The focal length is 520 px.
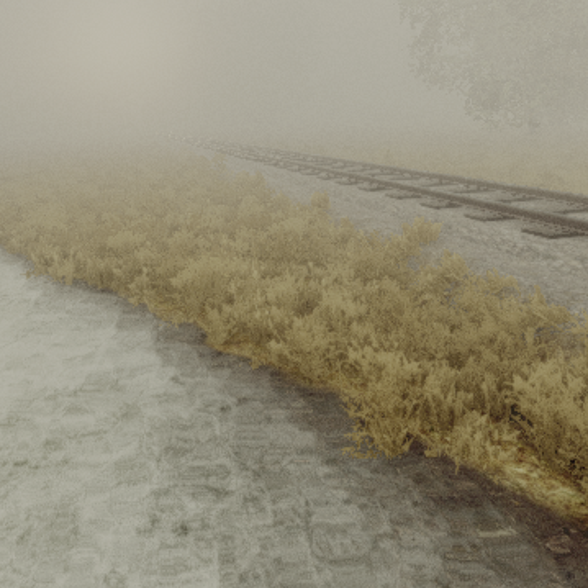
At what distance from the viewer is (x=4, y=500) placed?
389 cm

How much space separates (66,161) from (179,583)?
2663 centimetres

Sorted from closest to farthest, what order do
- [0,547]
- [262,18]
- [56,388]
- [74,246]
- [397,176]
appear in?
[0,547]
[56,388]
[74,246]
[397,176]
[262,18]

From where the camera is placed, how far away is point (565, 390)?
157 inches

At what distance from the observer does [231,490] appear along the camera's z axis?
402 centimetres

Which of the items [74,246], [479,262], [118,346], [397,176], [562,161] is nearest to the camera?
[118,346]

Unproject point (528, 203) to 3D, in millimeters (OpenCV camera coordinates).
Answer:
(4058, -1705, 10063)

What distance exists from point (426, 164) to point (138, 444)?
1585 cm

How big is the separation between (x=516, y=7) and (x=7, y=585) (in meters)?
27.2

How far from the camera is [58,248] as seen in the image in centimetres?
890

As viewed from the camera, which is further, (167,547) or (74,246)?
(74,246)

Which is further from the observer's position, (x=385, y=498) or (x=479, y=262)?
(x=479, y=262)

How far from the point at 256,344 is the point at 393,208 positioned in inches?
208

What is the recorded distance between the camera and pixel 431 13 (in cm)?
2706

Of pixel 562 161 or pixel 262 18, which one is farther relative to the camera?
pixel 262 18

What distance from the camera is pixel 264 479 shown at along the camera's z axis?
4117 millimetres

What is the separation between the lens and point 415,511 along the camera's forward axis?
387 cm

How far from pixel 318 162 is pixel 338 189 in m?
5.79

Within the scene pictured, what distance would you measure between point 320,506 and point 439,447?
42.5 inches

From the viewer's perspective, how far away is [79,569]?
134 inches

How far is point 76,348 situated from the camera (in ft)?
20.0

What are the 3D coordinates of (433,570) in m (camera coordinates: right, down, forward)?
(0.73, 1.52, 3.47)
